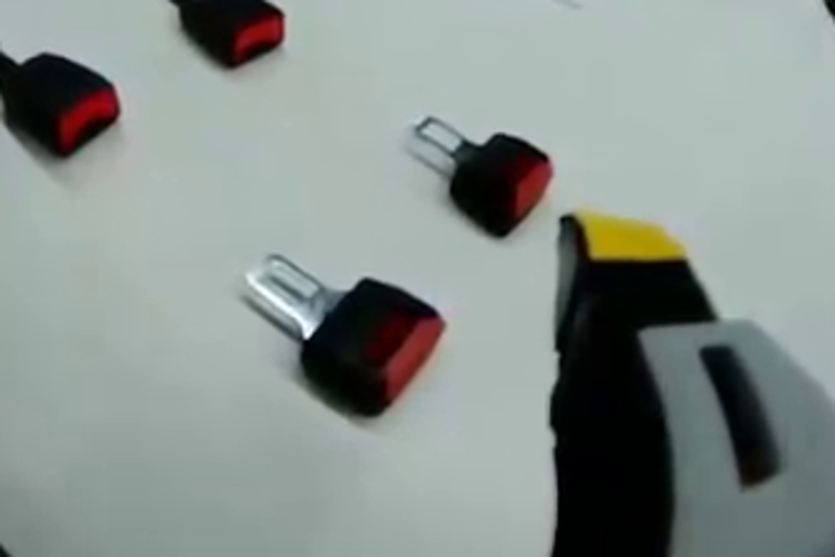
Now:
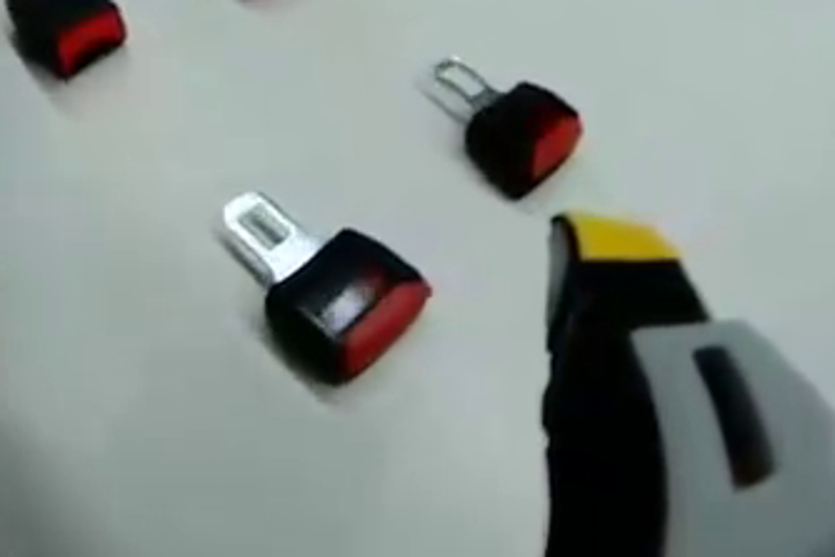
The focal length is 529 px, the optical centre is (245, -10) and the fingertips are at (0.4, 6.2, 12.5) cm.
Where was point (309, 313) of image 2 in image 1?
[345, 355]
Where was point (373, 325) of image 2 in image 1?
[403, 359]
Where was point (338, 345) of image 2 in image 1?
[377, 379]
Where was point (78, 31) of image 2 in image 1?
[76, 110]
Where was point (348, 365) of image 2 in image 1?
[386, 396]
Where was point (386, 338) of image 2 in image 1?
[412, 369]
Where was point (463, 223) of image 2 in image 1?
[457, 264]
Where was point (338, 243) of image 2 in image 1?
[359, 292]
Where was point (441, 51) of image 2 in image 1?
[420, 112]
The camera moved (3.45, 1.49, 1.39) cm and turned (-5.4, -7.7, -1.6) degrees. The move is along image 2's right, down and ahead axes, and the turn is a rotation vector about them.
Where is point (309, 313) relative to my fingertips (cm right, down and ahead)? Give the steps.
Match in image 1: (345, 355)
Lens distortion: too large to triangulate
Estimated depth: about 15.2 cm
Right of the camera: about 2.1 cm
Down from the camera: about 10.8 cm
From the fingertips = (right, down, depth) - fingertips = (2.1, 10.8, 15.2) - (0.4, 6.2, 12.5) = (1.7, 4.6, 2.7) cm
Between the fingers? no
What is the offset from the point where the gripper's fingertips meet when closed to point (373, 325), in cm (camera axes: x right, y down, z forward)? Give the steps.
Match in image 1: (403, 359)
Lens distortion: too large to triangulate
Estimated depth: about 14.7 cm
Right of the camera: about 4.3 cm
Down from the camera: about 11.2 cm
From the fingertips = (right, down, depth) - fingertips = (4.3, 11.2, 14.7) - (0.4, 6.2, 12.5) = (3.9, 5.0, 2.2) cm
Between the fingers? no
